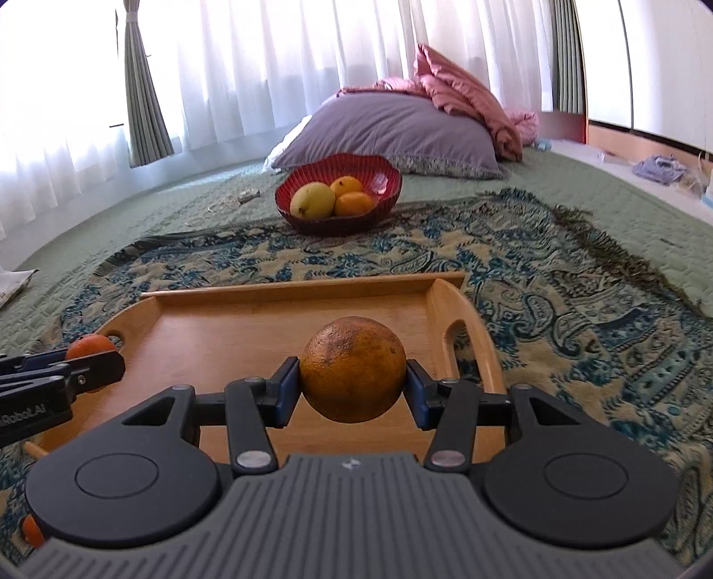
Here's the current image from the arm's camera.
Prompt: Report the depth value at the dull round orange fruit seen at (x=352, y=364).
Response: I'd say 0.119 m.

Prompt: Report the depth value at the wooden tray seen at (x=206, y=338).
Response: I'd say 0.300 m.

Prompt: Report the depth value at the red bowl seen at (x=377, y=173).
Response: I'd say 0.574 m.

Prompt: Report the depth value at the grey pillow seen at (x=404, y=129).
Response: I'd say 0.828 m.

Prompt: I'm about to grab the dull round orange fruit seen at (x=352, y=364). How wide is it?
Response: I'd estimate 0.041 m.

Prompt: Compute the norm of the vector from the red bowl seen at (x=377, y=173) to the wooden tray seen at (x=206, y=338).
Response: roughly 0.416 m

